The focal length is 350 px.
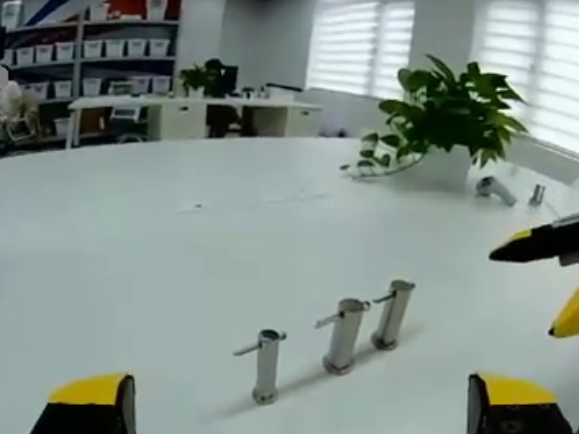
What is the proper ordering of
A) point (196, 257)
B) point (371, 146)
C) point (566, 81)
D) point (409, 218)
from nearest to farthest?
point (196, 257)
point (409, 218)
point (371, 146)
point (566, 81)

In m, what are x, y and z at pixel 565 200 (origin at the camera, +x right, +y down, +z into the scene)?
(1.044, -0.072, 1.011)

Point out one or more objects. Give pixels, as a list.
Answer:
- windows (574, 25)

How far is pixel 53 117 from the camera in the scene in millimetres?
4037

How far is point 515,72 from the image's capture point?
6.652ft

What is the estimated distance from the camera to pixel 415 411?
224 mm

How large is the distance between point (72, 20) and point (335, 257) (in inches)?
218.74

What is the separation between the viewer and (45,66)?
12.251 ft

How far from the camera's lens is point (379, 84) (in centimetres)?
329.3

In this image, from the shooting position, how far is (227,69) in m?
3.623

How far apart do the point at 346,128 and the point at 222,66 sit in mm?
1602

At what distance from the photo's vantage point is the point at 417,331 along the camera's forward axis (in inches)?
12.56

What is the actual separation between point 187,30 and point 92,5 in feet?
5.361

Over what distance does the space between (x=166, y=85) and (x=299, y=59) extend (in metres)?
2.034

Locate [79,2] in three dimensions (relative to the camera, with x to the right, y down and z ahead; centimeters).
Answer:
(-327.6, -336.8, 389.1)

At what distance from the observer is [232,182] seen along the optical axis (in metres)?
0.706

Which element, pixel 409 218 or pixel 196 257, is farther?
pixel 409 218

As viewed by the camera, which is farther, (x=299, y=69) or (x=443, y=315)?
(x=299, y=69)
